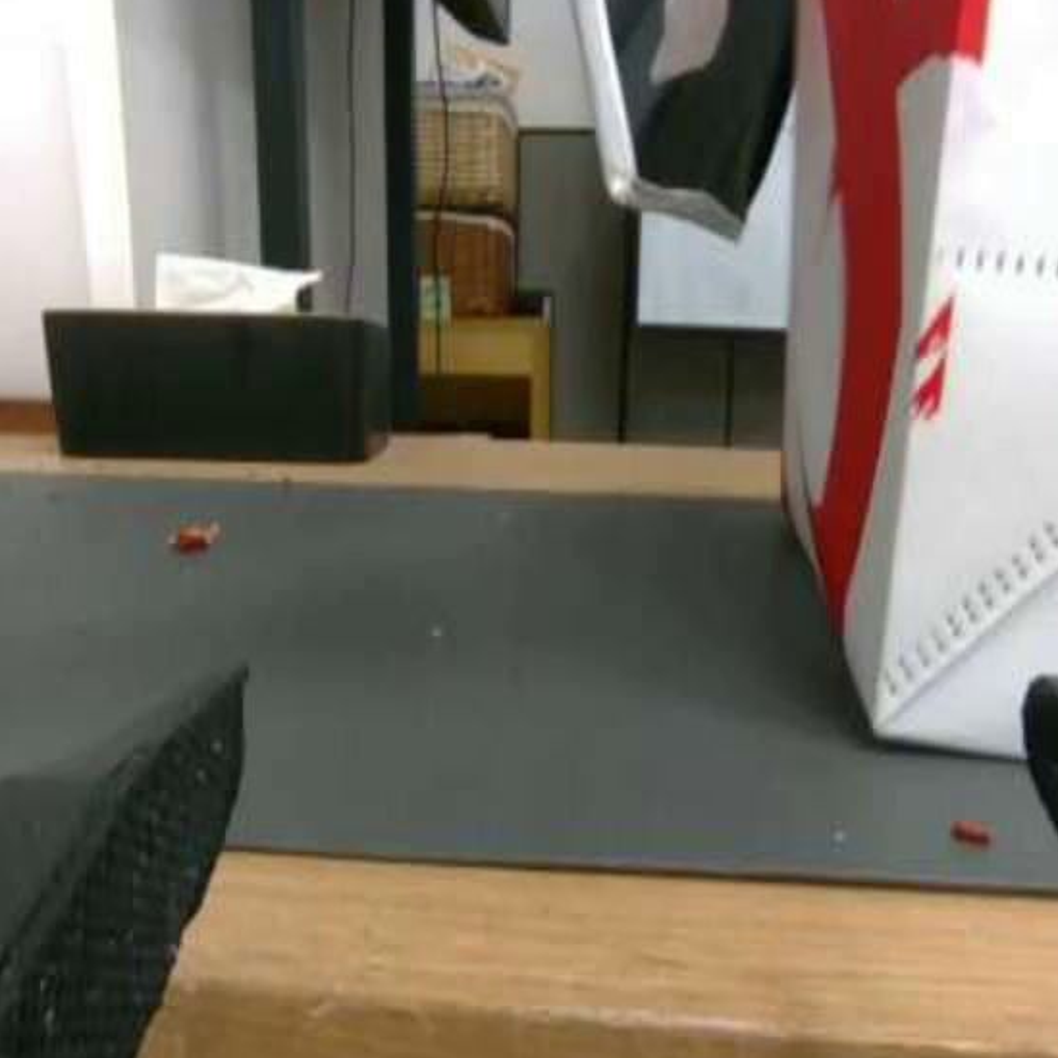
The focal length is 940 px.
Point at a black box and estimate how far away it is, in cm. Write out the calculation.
Location: (155, 384)
Edges: (51, 382), (386, 390)
Apparent size = √((386 − 51)² + (390 − 382)²) = 335 px
Actual size ≈ 24.3 cm
Depth = focal length × actual size / apparent size = 940 × 24.3 / 335 = 68.2 cm
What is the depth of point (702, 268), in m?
2.351
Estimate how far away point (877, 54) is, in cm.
27.8
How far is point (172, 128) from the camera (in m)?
0.881
